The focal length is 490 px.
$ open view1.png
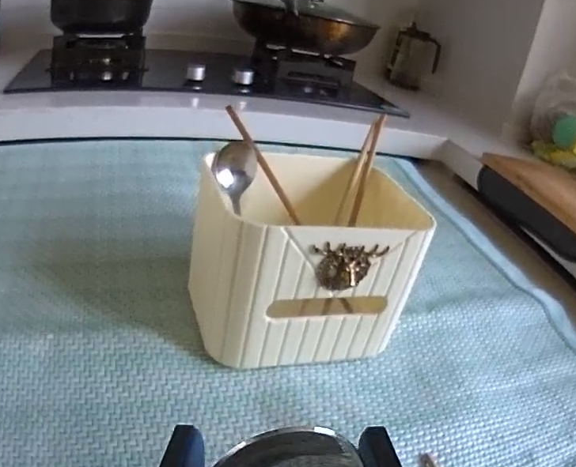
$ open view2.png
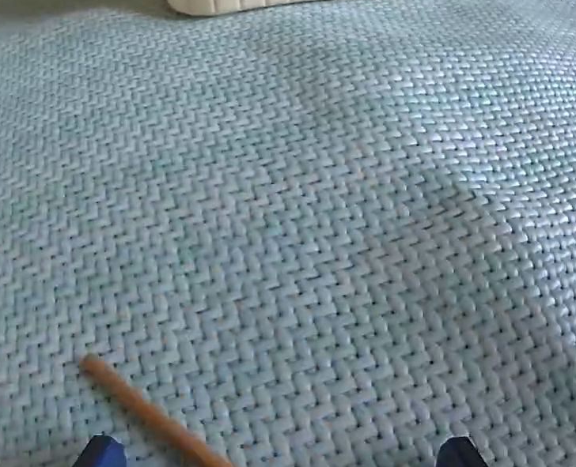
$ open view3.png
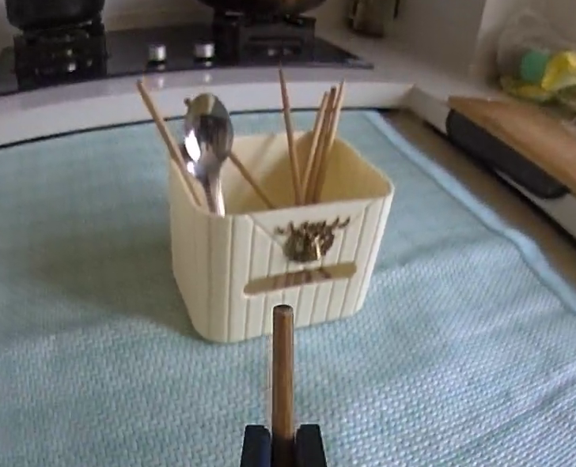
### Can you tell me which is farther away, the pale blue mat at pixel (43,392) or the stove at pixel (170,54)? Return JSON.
{"value": "stove"}

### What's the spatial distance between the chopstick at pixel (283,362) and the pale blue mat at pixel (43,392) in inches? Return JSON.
{"value_in": 11.2}

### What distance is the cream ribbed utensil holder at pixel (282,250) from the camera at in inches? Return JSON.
{"value_in": 14.1}

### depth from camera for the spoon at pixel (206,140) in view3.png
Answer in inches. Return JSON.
{"value_in": 15.5}

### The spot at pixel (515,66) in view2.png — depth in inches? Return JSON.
{"value_in": 9.4}

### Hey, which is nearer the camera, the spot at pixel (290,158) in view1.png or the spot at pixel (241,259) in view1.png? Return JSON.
{"value": "spot at pixel (241,259) in view1.png"}

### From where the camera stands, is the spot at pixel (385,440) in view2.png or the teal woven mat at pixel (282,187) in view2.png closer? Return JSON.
{"value": "spot at pixel (385,440) in view2.png"}

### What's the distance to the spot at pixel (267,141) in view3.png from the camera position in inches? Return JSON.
{"value_in": 17.6}

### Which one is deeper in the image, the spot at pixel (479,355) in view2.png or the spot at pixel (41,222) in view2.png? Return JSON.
{"value": "spot at pixel (41,222) in view2.png"}

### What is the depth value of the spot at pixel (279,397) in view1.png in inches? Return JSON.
{"value_in": 13.4}

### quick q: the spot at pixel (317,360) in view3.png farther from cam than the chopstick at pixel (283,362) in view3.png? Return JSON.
{"value": true}

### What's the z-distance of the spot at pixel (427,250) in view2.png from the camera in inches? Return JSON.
{"value_in": 6.2}

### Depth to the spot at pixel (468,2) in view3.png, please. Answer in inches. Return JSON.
{"value_in": 38.9}

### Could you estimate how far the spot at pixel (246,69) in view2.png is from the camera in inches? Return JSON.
{"value_in": 8.8}

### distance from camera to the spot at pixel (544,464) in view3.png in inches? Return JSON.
{"value_in": 12.6}

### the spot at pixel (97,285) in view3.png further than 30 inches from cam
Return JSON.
{"value": false}

